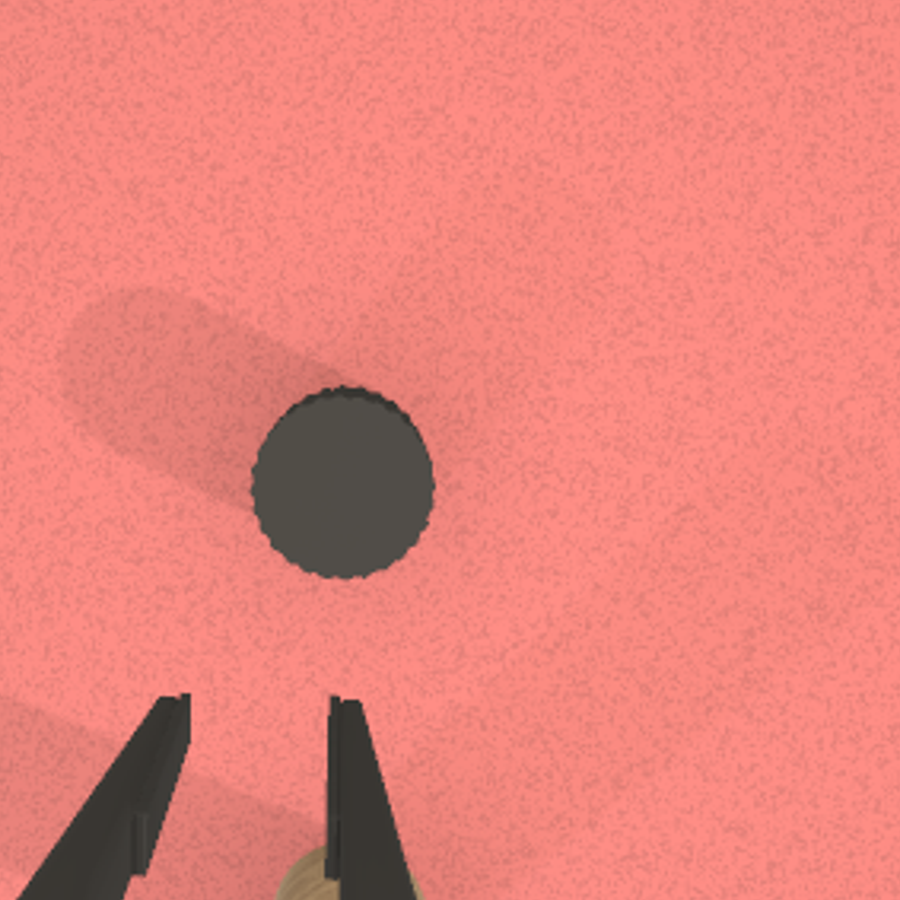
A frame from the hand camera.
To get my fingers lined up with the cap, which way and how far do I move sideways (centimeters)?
Right: 1.2 cm

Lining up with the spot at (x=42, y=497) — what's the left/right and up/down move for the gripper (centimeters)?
Left: 6.0 cm, up: 1.0 cm

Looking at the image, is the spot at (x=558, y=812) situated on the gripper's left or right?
Right

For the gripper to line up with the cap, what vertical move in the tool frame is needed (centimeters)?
Up: 1.9 cm

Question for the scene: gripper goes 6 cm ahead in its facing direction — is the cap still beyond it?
Yes

